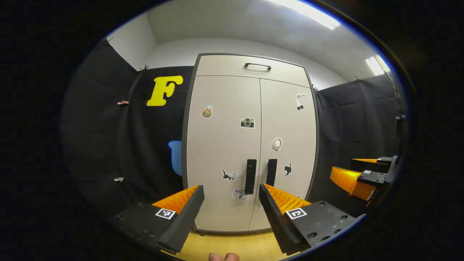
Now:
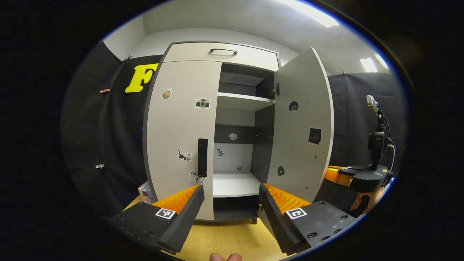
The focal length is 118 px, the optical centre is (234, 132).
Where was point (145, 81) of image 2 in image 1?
[168, 94]
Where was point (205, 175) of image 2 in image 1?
[251, 192]
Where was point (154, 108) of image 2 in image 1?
[194, 127]
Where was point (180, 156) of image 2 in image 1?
[225, 176]
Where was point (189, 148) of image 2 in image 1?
[234, 168]
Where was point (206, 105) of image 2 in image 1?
[251, 125]
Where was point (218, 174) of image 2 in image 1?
hidden
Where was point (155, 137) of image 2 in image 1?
[197, 157]
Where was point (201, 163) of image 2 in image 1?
[249, 182]
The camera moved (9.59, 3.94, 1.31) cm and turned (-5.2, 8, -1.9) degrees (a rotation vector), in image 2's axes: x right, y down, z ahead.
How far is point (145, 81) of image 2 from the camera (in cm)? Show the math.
Match in image 1: (168, 94)
Lens distortion: too large to triangulate
Depth by eye ≈ 60.2 cm
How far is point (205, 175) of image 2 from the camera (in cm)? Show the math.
Match in image 1: (251, 192)
Lens distortion: too large to triangulate
Depth by eye ≈ 35.1 cm
